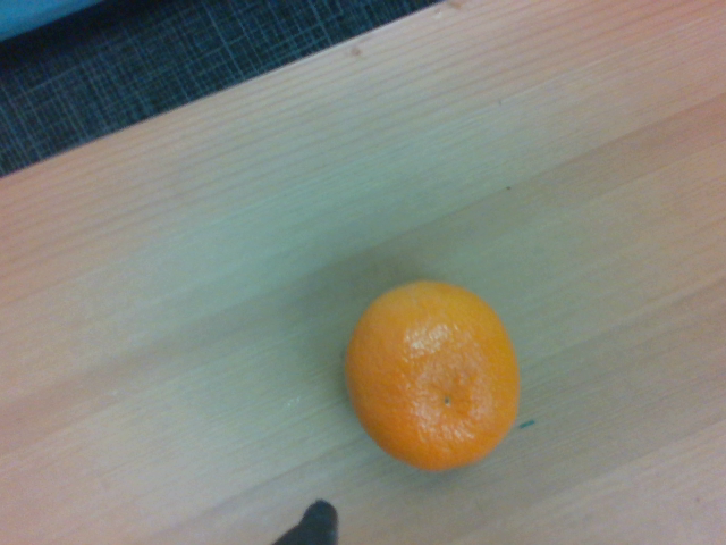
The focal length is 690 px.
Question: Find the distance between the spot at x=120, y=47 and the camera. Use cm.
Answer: Depth: 55.8 centimetres.

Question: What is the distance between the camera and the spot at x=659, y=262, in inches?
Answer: Estimated at 8.6 inches.

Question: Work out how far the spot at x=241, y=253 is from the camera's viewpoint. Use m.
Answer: 0.210 metres, roughly.

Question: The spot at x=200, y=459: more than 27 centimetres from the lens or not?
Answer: No.

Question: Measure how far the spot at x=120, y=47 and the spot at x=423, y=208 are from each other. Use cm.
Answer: Somewhere around 43.5 centimetres.

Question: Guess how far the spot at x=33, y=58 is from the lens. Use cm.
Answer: Looks like 55.3 centimetres.

